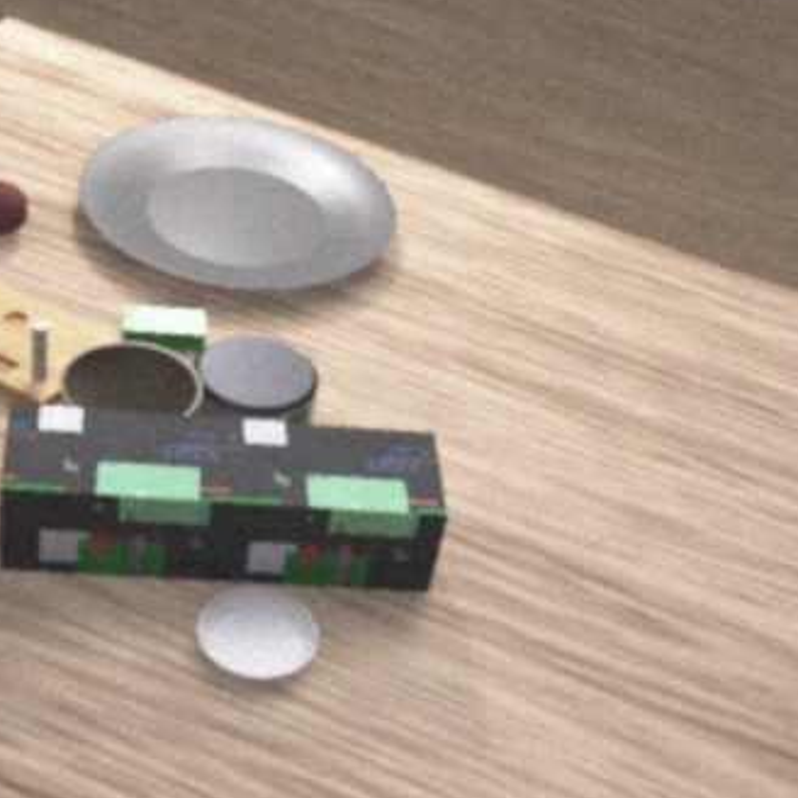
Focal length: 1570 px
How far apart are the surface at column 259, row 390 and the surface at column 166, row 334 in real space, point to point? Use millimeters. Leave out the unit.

104

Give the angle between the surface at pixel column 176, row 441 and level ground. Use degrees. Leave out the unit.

0

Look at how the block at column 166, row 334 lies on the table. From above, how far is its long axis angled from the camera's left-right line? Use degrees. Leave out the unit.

7

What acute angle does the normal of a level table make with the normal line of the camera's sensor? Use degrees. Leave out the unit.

53

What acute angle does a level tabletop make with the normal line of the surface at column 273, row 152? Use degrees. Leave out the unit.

71

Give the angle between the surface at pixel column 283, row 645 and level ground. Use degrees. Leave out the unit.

0

